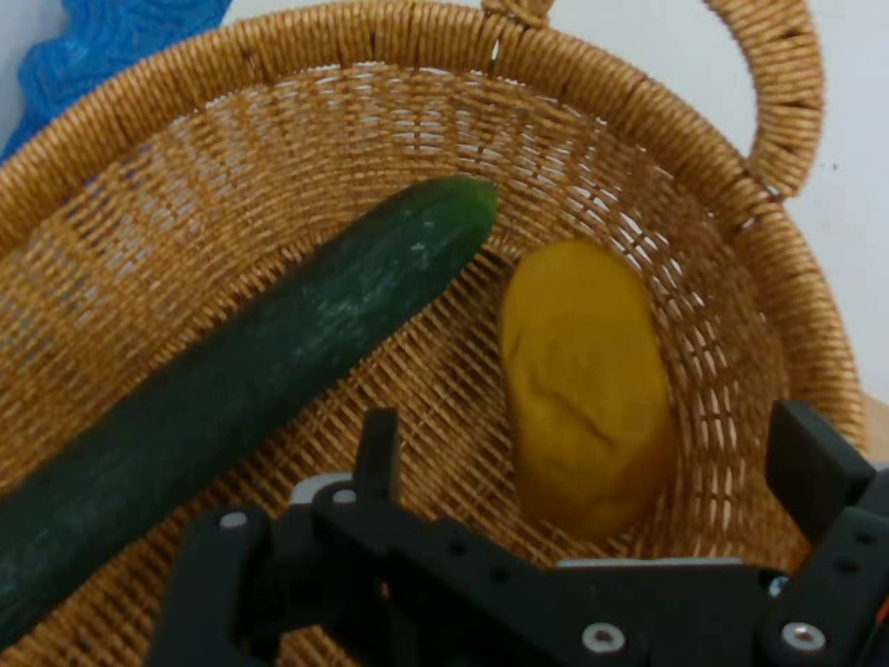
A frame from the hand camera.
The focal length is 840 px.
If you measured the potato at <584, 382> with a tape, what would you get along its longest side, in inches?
Somewhere around 3.6 in.
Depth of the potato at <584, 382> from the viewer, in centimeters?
Roughly 23.7 cm from the viewpoint.
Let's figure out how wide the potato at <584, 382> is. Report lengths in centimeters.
Somewhere near 4.6 cm.
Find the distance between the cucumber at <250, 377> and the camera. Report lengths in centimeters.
About 25.9 cm from the camera.
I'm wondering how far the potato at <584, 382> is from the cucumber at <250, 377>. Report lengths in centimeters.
10.2 cm
